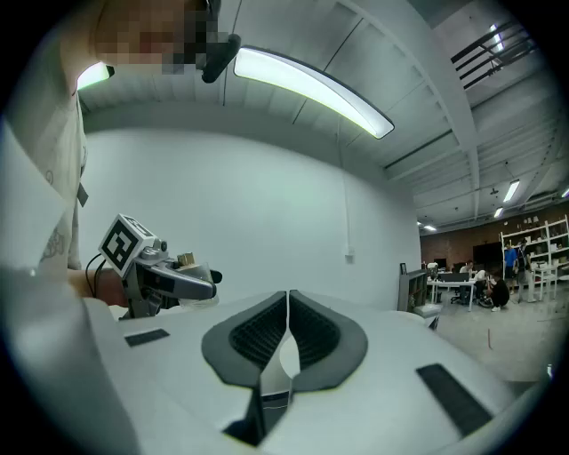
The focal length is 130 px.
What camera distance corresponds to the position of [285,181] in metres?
1.007

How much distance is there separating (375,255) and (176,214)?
68.52 inches

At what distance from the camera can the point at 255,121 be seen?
1019mm

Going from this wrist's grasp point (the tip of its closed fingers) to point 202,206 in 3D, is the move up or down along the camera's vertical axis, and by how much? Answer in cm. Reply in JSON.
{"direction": "up", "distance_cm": 18.0}

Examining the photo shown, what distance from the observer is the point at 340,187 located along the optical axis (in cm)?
120.6

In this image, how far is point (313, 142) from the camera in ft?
3.950

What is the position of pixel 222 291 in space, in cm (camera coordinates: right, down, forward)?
(-38.2, 38.9, 72.1)

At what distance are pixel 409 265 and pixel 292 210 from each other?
194.7cm

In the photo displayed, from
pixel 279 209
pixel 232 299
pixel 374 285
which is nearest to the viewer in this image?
pixel 232 299

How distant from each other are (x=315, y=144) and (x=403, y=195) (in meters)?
1.729

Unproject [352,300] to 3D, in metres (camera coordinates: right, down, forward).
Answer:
(0.591, 0.662, 1.038)

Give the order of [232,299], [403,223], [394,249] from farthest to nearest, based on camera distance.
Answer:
[403,223] → [394,249] → [232,299]

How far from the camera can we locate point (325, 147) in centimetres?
125.1

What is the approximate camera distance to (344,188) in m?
1.226

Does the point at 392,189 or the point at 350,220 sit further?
the point at 392,189

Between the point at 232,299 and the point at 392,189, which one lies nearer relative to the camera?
the point at 232,299

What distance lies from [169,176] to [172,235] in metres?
0.411

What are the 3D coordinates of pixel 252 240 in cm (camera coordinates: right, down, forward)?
(-21.3, 8.8, 84.4)

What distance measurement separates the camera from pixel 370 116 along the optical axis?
2.287 ft

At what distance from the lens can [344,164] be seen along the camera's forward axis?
4.276 feet

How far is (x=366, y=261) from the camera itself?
46.12 inches

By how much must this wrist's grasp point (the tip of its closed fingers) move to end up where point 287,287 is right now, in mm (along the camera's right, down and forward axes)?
(17, 361, 760)

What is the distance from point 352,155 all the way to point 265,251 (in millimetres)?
1486

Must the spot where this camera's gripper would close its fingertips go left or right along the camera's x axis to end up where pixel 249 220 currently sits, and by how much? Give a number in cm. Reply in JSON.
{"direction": "left", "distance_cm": 23.3}

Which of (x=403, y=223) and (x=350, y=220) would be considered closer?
(x=350, y=220)

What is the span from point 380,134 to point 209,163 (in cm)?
133.0

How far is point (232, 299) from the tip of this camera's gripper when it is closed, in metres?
0.803
